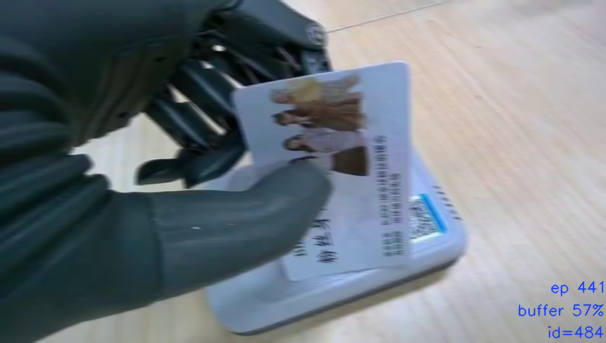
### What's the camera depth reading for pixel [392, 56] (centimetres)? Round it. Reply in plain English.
Close to 27 centimetres.

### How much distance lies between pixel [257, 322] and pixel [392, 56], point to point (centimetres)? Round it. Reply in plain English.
I get 24 centimetres.

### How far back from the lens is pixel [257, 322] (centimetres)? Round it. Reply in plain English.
Roughly 15 centimetres from the viewpoint.

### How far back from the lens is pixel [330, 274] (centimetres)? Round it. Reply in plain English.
15 centimetres from the camera.

